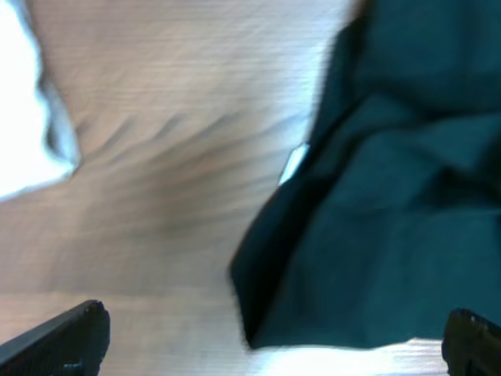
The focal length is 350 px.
[request] Is the gap between the fingertips and the off-white garment located at (x=2, y=141) smaller than 10 in? (Y/N)
[reply] Y.
[request] find the forward offset of the black garment located at (x=447, y=210) from the fingertips along the tool axis
Reply in plain English.
[reply] About 5.6 in, forward only.
[request] What direction, left or right, puts the gripper in line with the black garment located at (x=447, y=210)? Reply in plain English.
[reply] Right!
